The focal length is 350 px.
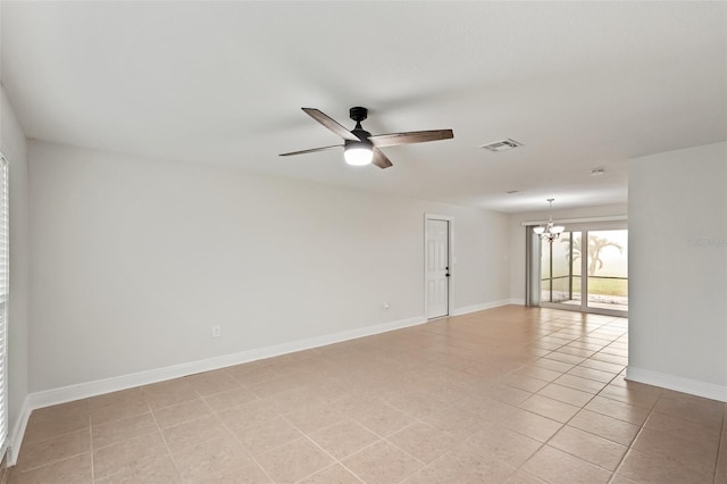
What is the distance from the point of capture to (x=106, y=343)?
349 cm

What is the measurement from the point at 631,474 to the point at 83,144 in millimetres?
5071

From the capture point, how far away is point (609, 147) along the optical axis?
11.1 ft

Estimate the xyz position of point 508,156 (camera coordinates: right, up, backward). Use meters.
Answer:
(1.53, 0.91, -3.70)

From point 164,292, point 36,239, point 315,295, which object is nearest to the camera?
point 36,239

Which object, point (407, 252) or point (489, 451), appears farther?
point (407, 252)

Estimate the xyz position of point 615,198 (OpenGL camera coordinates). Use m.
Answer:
(4.68, 0.81, -6.52)

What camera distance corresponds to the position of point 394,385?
3.63 meters

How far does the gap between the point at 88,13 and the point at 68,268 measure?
2.74m

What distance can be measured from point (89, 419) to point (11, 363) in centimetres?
79

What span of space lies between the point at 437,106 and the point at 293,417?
2720 mm

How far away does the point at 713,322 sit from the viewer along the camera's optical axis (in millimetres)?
3361

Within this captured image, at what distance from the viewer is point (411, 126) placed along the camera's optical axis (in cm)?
281

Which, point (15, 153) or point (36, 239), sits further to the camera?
point (36, 239)

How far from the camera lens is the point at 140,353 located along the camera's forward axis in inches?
145

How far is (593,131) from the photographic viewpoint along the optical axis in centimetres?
295

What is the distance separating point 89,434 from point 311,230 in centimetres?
320

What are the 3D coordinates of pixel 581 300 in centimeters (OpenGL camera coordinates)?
(500, -134, -805)

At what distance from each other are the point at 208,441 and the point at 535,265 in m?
8.31

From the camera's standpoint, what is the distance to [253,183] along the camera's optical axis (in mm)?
4508

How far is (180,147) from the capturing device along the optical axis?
3.41 m

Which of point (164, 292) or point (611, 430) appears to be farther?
point (164, 292)

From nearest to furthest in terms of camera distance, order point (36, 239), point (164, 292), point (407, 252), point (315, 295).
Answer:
point (36, 239) → point (164, 292) → point (315, 295) → point (407, 252)
